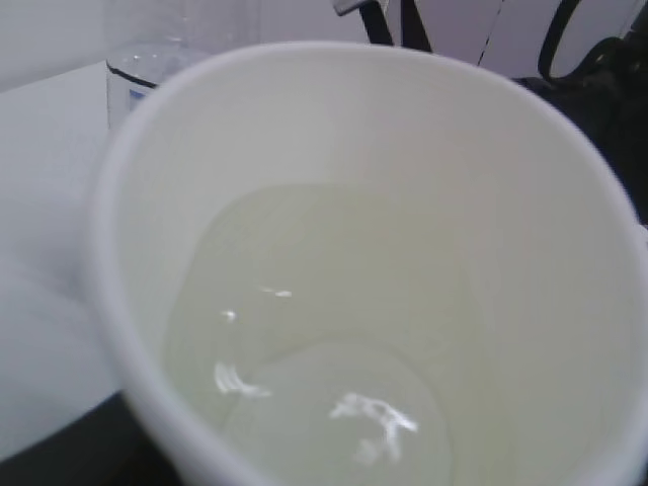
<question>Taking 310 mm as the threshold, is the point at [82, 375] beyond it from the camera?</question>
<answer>No</answer>
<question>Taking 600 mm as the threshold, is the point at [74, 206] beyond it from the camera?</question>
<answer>No</answer>
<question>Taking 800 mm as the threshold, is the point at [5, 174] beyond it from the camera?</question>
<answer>No</answer>
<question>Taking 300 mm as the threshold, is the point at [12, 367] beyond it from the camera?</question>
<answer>No</answer>
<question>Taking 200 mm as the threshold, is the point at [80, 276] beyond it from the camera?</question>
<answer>Yes</answer>
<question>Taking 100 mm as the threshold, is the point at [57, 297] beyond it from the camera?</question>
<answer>Yes</answer>
